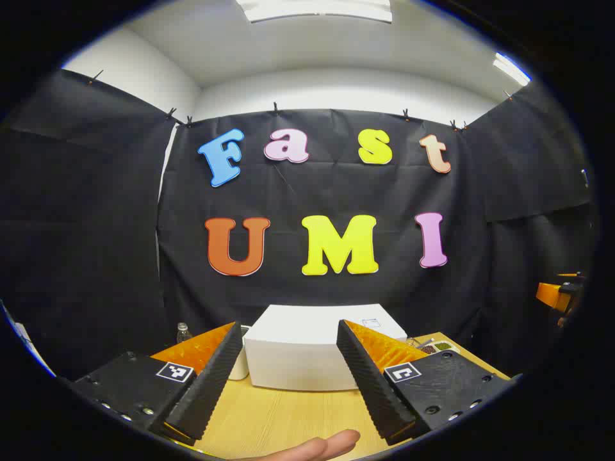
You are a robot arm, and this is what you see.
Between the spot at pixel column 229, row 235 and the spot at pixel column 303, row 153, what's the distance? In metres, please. ~0.545 metres.
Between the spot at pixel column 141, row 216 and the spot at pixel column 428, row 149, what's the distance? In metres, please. ~1.437 metres.
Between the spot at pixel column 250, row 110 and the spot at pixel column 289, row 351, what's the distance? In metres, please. ~1.342 metres.
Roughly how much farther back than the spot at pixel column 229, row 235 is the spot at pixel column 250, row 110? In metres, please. ~0.174 metres.
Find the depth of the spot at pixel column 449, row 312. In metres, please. ~0.755 metres.
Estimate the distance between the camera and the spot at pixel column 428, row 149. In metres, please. ~0.855 metres.
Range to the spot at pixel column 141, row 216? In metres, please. ~0.686 metres.
